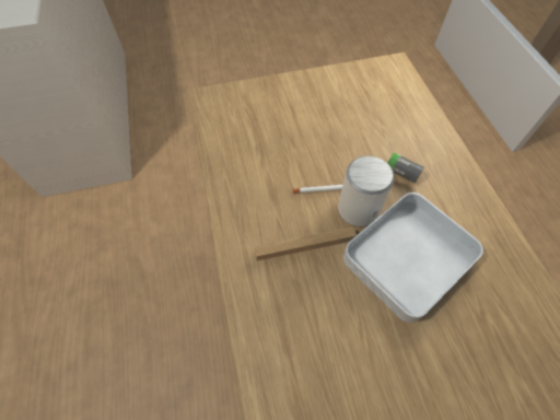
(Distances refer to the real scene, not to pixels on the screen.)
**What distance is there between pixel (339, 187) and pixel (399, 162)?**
12 cm

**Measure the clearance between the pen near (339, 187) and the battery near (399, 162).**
5 cm

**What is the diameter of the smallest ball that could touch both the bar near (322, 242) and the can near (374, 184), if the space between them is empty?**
1 cm

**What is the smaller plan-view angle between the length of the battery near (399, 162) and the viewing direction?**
54°

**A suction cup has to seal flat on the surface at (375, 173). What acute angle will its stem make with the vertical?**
0°

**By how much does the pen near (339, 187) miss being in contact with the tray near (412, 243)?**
7 cm

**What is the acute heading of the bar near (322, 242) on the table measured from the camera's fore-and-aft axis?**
78°

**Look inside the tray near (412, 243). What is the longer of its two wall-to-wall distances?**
18 cm

